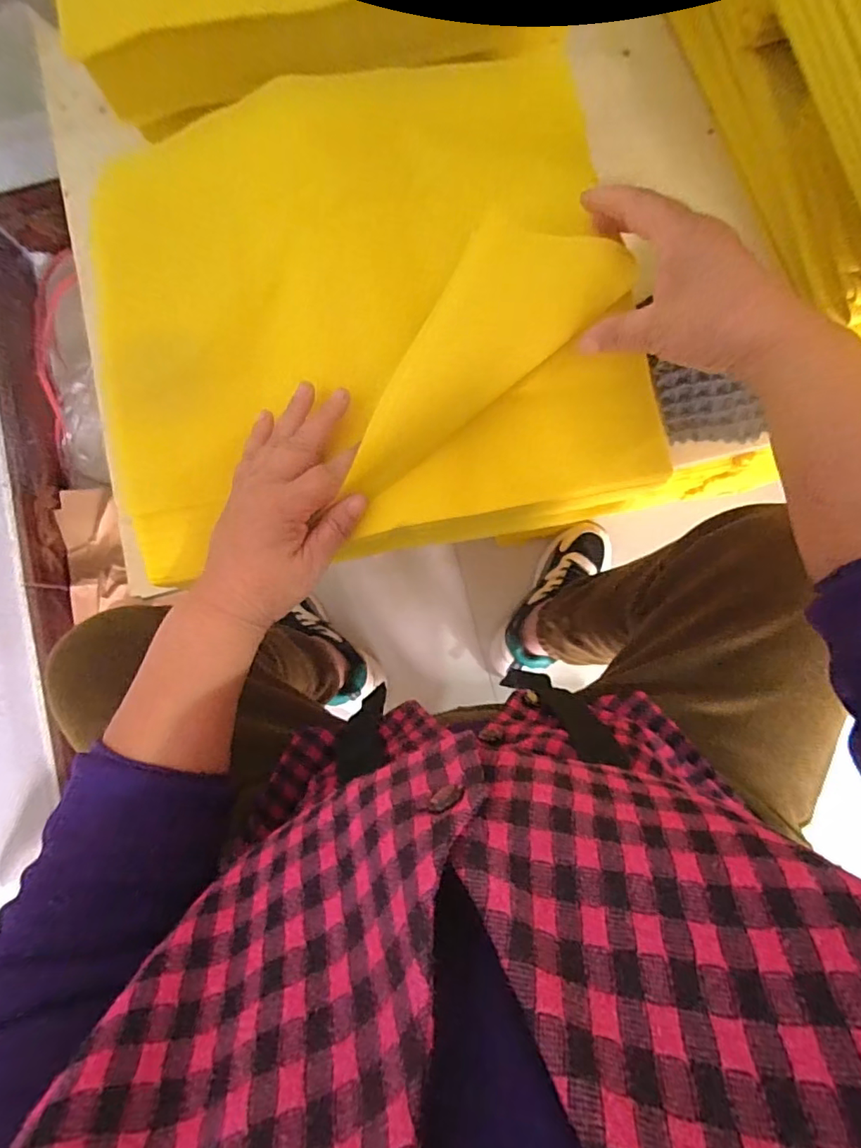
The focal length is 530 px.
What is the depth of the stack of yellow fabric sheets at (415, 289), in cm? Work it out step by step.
Edge pixels: (100, 351), (633, 271)
Actual size ≈ 35.8 cm
Size in the image = √((633 - 100)² + (351 - 271)²) = 539 px
Depth = focal length · actual size / size in the image = 530 · 35.8 / 539 = 35.2 cm
